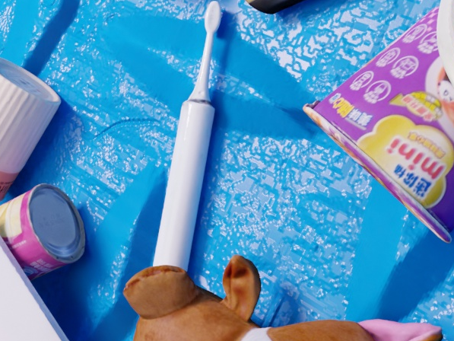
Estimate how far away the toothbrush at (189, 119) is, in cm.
52.9
